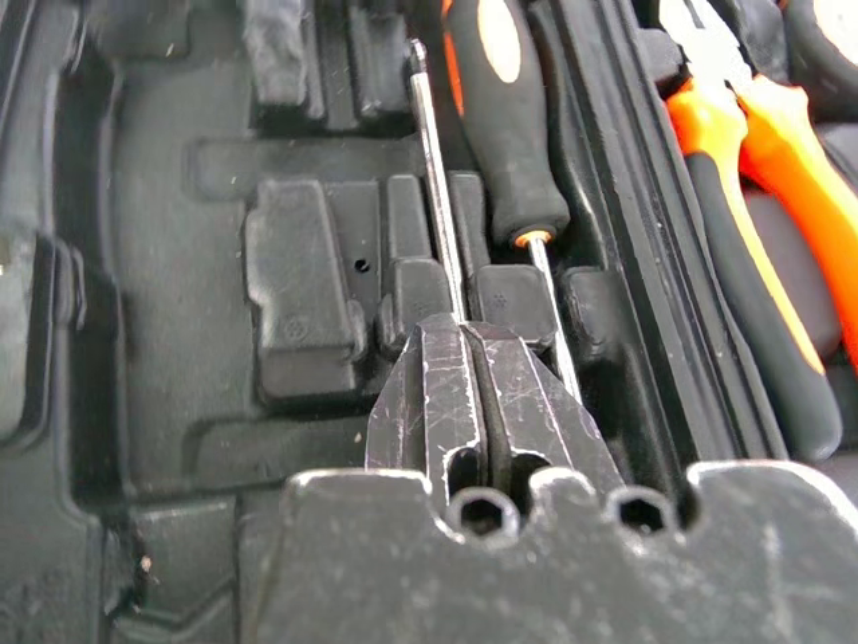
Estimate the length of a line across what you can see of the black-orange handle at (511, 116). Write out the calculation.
Actual size ≈ 2.2 cm
Edge pixels: (463, 126), (545, 110)
Size in the image = √((545 − 463)² + (126 − 110)²) = 84 px
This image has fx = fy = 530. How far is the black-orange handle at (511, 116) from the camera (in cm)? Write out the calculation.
Depth = focal length × actual size / size in the image = 530 × 2.2 / 84 = 13.9 cm
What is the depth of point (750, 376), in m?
0.11
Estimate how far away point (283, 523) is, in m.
0.05
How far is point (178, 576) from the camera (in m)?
0.10
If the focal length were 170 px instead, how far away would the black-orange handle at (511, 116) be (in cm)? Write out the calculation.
Depth = focal length × actual size / size in the image = 170 × 2.2 / 84 = 4.5 cm
